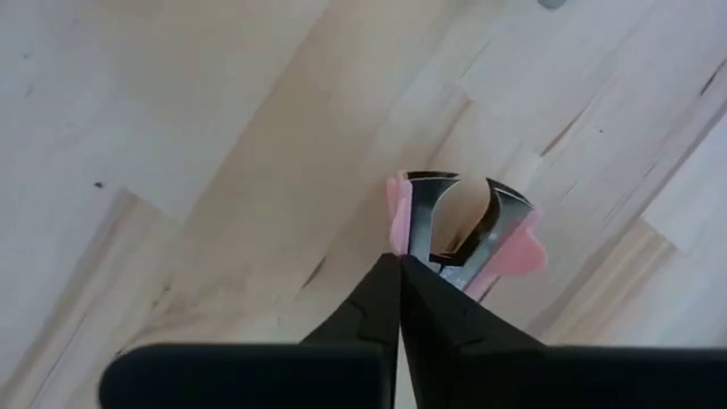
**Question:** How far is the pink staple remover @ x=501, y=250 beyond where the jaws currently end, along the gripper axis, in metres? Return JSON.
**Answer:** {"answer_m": 0.009}

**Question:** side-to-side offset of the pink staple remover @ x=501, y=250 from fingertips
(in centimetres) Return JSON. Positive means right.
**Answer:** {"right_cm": 3.3}

